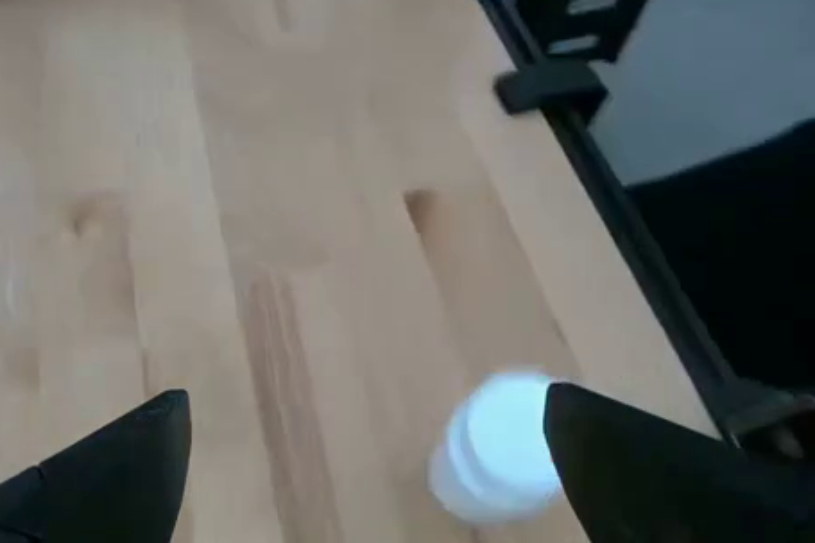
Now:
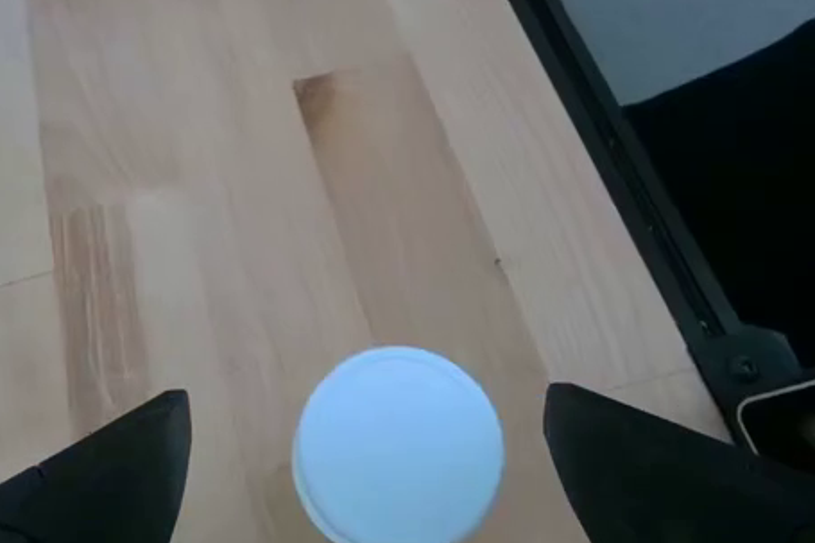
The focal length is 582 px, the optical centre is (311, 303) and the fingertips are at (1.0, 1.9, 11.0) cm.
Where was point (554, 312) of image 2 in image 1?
[599, 362]
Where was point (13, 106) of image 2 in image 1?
[200, 205]
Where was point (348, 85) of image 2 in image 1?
[444, 196]
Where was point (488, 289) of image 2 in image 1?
[549, 343]
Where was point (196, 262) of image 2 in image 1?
[342, 323]
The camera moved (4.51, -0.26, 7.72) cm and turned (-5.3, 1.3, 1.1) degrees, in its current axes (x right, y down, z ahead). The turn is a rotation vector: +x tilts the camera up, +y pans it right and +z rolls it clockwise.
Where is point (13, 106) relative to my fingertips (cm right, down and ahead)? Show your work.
Match in image 1: (200, 205)
Lens distortion: small
With the camera's turn undone = (200, 205) rotated by (5.3, -1.3, -1.1) degrees = (181, 150)
Parallax in x = 181 - 13 = 168 px
Pixels from centre = 181 - 311 = -130 px
Depth = (focal length × move right - pixels from centre × move ahead) / parallax = (582 × 4.51 - (-130) × 7.72) / 168 = (2624.82 - (-1003.6)) / 168 = 3628.42 / 168 = 21.6 cm
Right of the camera = (x - centre x) × depth / focal length = (13 - 311) × 21.6 / 582 = -11.1 cm
Down from the camera = (y - centre y) × depth / focal length = (106 - 303) × 21.6 / 582 = -7.3 cm
Offset = (right, down, depth) - fingertips = (-11.1, -7.3, 21.6) - (1.0, 1.9, 11.0) = (-12.1, -9.2, 10.6) cm
If I closed now, would that point be between the fingertips? no
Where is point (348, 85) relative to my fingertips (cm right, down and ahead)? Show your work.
Match in image 1: (444, 196)
Lens distortion: small
With the camera's turn undone = (444, 196) rotated by (5.3, -1.3, -1.1) degrees = (430, 137)
Parallax in x = 430 - 348 = 82 px
Pixels from centre = 430 - 311 = 119 px
Depth = (focal length × move right - pixels from centre × move ahead) / parallax = (582 × 4.51 - 119 × 7.72) / 82 = (2624.82 - 918.68) / 82 = 1706.14 / 82 = 20.8 cm
Right of the camera = (x - centre x) × depth / focal length = (348 - 311) × 20.8 / 582 = 1.3 cm
Down from the camera = (y - centre y) × depth / focal length = (85 - 303) × 20.8 / 582 = -7.8 cm
Offset = (right, down, depth) - fingertips = (1.3, -7.8, 20.8) - (1.0, 1.9, 11.0) = (0.3, -9.7, 9.8) cm
If I closed now, would that point be between the fingertips? no
